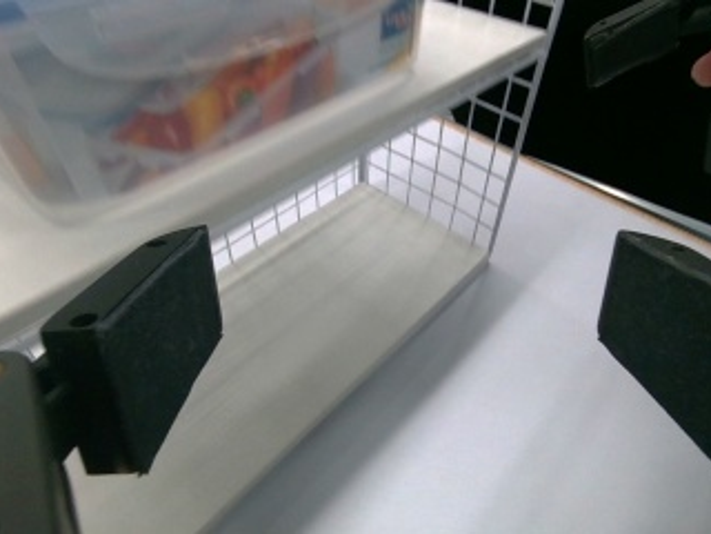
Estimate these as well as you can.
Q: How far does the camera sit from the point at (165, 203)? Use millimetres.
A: 166mm
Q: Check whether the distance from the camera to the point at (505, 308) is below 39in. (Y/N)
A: Y
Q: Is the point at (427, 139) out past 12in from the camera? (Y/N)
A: Y
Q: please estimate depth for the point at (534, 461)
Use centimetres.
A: 30.7cm
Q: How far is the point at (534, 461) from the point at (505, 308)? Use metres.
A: 0.127m
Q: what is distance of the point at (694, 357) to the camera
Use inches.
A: 3.1in
